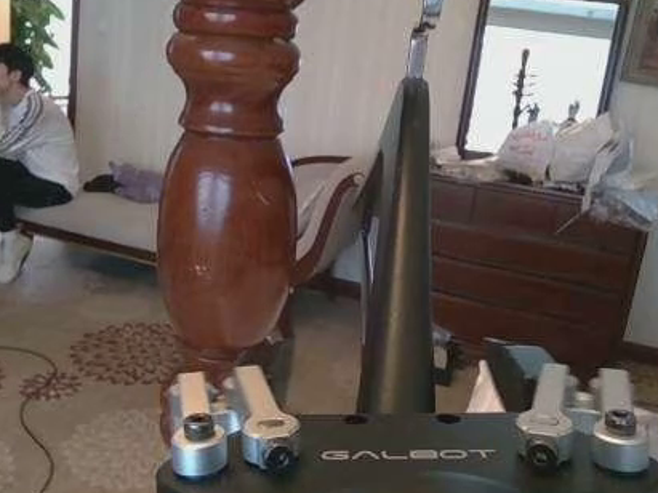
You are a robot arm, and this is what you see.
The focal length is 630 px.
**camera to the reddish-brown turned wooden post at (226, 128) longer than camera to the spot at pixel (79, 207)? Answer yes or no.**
no

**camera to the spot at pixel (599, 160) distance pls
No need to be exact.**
Around 264 cm.

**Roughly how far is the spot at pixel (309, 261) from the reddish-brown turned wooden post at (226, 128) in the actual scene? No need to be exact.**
About 255 cm.

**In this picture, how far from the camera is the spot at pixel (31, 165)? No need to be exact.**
I'd estimate 319 cm.

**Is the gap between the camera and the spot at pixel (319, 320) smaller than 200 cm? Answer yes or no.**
no

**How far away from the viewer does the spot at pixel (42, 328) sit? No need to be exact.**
It's roughly 282 cm from the lens.

